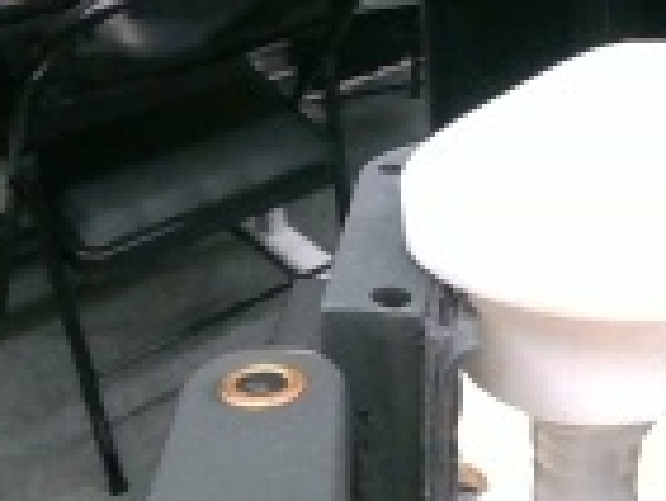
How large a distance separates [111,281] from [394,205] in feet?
6.280

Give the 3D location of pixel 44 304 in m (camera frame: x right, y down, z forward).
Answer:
(-0.508, 0.094, 1.951)

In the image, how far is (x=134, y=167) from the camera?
55.09 inches

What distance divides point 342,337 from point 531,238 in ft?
0.057

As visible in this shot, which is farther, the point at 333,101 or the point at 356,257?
the point at 333,101

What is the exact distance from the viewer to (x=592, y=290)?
81mm

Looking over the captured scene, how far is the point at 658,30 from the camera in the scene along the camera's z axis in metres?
1.533

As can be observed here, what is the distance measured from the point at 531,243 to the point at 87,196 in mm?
1311

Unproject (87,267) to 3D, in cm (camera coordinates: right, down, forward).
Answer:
(-29.3, 1.8, 131.0)

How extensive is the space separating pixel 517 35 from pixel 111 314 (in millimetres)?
860

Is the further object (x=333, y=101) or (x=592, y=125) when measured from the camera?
(x=333, y=101)

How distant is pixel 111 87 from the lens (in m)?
1.186

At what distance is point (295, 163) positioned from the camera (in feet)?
4.683

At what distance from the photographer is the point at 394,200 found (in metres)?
0.107

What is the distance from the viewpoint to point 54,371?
1.781 metres

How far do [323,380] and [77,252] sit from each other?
126.2 centimetres

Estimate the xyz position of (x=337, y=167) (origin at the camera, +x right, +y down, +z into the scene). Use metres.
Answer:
(0.011, -0.118, 1.458)

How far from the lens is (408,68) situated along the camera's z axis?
8.628 feet

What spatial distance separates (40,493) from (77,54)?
0.704m

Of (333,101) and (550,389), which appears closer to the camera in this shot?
(550,389)

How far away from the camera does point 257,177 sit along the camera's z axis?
4.598 feet
